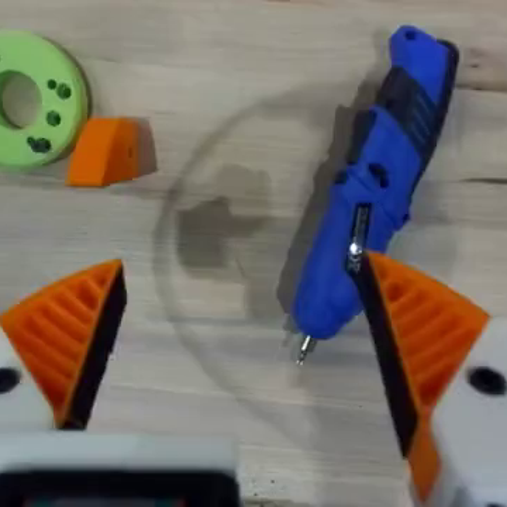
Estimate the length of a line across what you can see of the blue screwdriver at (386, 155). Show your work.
Real size ≈ 20.1 cm
Edge pixels: (322, 338), (429, 35)
Size in pixels = √((429 - 322)² + (338 - 35)²) = 321 px
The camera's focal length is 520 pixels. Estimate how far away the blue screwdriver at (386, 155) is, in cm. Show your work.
Depth = focal length · real size / size in pixels = 520 · 20.1 / 321 = 32.6 cm
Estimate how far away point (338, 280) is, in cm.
33.1
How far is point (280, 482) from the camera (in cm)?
40.9
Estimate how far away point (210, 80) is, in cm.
35.4
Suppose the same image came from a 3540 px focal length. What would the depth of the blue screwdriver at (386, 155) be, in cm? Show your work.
Depth = focal length · real size / size in pixels = 3540 · 20.1 / 321 = 221.7 cm
